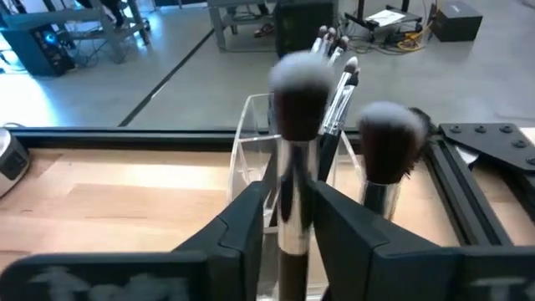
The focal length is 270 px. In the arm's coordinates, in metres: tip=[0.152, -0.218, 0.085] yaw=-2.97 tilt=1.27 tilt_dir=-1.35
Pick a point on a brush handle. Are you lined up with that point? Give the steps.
Brush handle: pixel (292, 201)
Spot straight below the gripper: (292, 194)
Gap right in the picture ≈ 0.001 m
Gap up in the picture ≈ -0.014 m
Picture right, in the arm's axes = (cos(yaw), sin(yaw)) = (cos(-2.97), sin(-2.97)) = (-0.985, -0.171)
Picture up, in the arm's axes = (-sin(yaw), cos(yaw)) = (0.171, -0.985)
Move = gap right · picture right + gap up · picture up = 0.001 · (-0.985, -0.171) + (-0.014) · (0.171, -0.985) = (-0.003, 0.014) m
New position = tip + move = (0.152, -0.218) + (-0.003, 0.014) = (0.149, -0.204) m
Length of the move = √((-0.003)² + 0.014²) = 0.014 m
Lined up (within 0.02 m)? 0.014 < 0.02, so yes
